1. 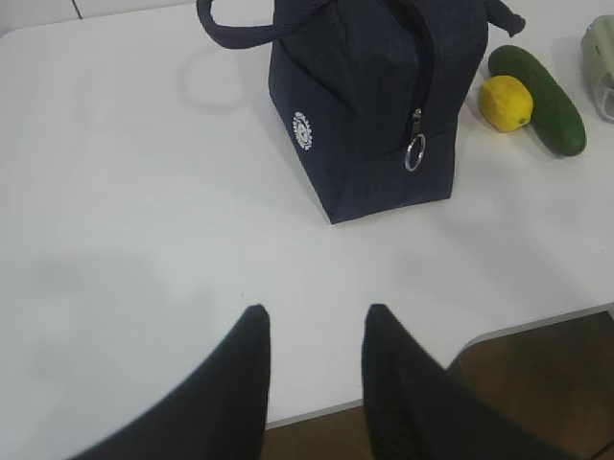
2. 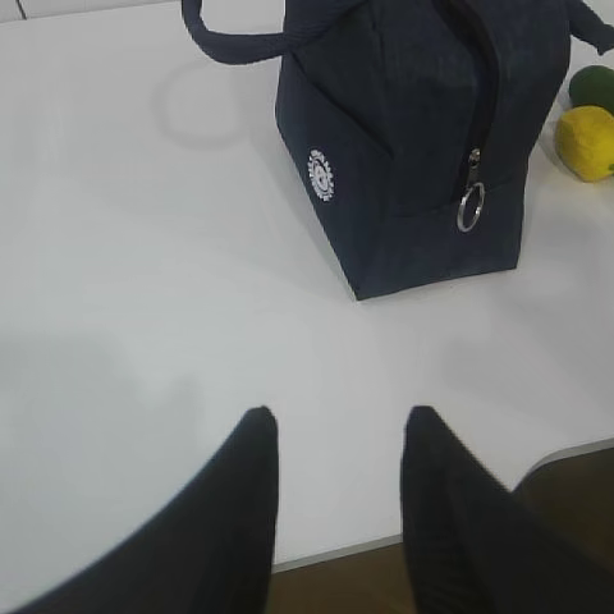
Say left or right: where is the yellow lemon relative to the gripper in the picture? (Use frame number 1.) right
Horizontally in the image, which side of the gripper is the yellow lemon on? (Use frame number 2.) right
